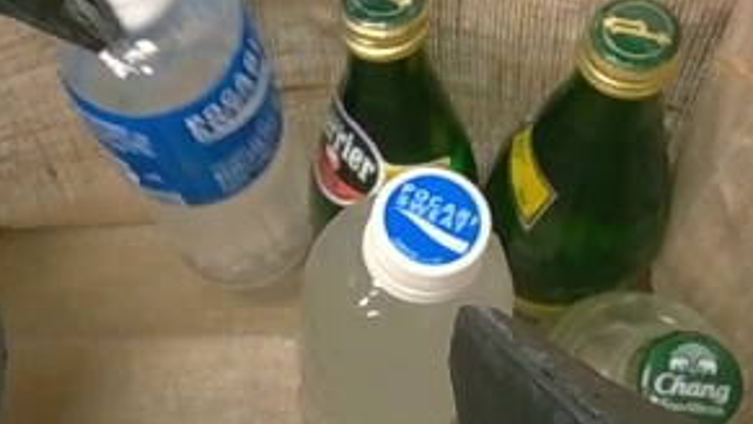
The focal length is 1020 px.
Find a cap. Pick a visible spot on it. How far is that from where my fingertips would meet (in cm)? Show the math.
Where the fingertips would meet: at (225, 324), depth ≈ 14.9 cm
Cap: at (425, 231), depth ≈ 25.4 cm
Forward = object depth − fingertip depth = 25.4 − 14.9 = 10.5 cm
Right of the fingertips ≈ 4.9 cm
Down from the fingertips ≈ -1.2 cm
Distance = √(forward² + right² + down²) = √(10.5² + 4.9² + (-1.2)²) = 11.6 cm
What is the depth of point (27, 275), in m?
0.49
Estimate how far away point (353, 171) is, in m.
0.36
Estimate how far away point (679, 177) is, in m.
0.34
